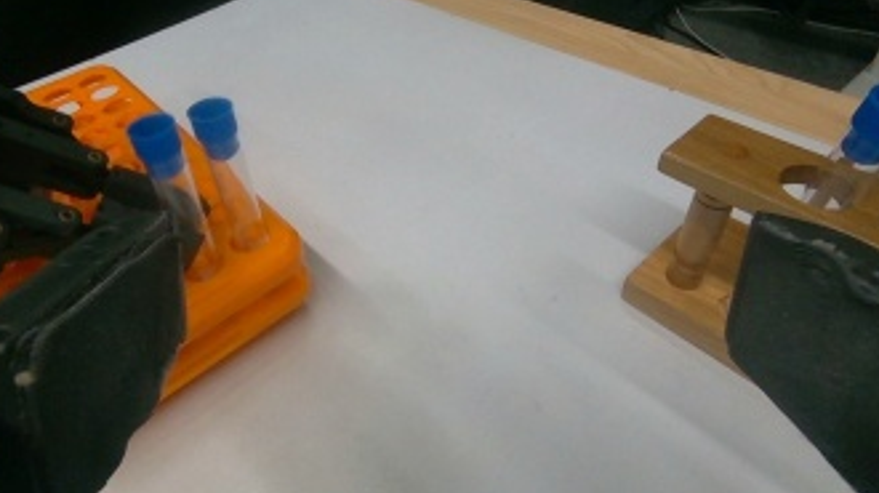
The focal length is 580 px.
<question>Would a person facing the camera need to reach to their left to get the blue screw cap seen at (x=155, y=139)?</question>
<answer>No.</answer>
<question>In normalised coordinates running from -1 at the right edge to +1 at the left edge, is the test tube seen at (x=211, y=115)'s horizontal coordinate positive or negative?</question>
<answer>Positive.</answer>
